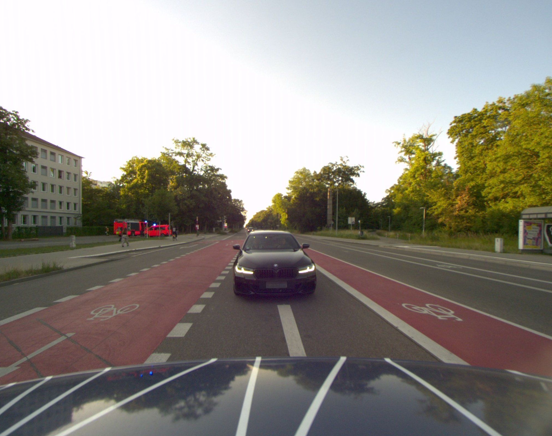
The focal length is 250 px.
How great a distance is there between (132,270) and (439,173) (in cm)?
5424

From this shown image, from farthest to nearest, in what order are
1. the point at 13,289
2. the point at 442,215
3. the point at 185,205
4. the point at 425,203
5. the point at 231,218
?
the point at 231,218 > the point at 185,205 > the point at 425,203 > the point at 442,215 > the point at 13,289

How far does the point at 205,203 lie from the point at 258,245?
168ft

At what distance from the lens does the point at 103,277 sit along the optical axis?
8.53 m

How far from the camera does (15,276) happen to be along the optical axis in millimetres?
7483

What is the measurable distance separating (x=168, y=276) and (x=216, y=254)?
23.3 ft

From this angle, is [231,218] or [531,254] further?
[231,218]

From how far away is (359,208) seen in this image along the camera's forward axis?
210ft

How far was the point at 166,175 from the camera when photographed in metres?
58.7

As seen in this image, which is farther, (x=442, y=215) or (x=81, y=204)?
(x=81, y=204)

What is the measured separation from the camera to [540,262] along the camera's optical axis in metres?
13.4

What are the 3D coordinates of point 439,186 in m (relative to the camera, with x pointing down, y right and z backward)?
(-4.06, 21.78, -35.62)

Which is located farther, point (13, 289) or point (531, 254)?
point (531, 254)

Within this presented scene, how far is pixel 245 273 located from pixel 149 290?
3.24 m

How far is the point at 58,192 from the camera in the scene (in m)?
48.6

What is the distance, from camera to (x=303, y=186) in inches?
2925

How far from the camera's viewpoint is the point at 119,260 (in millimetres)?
13339

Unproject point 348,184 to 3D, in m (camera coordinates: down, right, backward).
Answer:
(-8.48, 18.29, -66.64)

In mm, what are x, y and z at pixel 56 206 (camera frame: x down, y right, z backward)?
(-2301, -44699, -47999)

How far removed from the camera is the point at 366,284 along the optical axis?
7543mm

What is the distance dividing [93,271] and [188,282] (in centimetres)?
539

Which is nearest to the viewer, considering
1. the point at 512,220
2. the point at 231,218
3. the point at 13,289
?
the point at 13,289

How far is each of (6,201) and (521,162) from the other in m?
57.8
